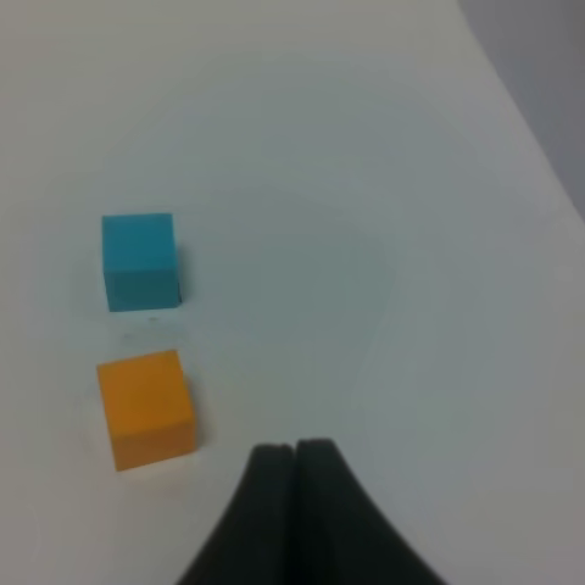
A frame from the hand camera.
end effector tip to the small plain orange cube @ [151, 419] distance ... 24.0 cm
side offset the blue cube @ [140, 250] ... 6.2 cm to the left
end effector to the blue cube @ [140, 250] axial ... 29.7 cm
